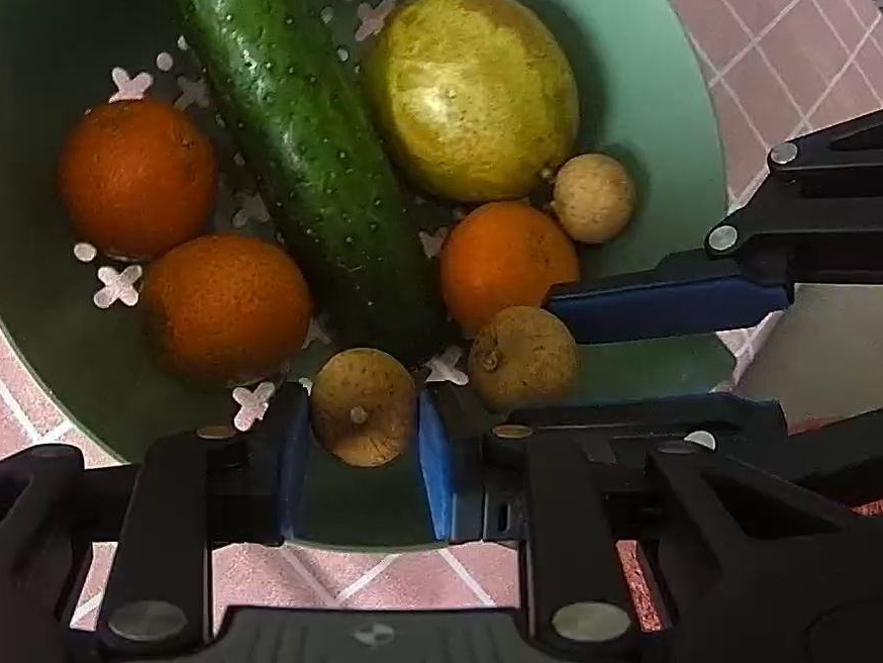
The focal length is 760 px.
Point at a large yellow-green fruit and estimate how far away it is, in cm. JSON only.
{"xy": [470, 94], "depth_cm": 19.8}
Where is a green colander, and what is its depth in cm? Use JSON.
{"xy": [43, 73], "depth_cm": 17.3}
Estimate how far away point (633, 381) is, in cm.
17.7
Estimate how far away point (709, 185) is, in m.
0.193
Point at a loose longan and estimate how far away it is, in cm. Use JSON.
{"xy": [591, 184], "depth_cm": 20.6}
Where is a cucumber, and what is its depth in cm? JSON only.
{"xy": [293, 114], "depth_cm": 19.1}
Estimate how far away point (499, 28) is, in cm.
20.3
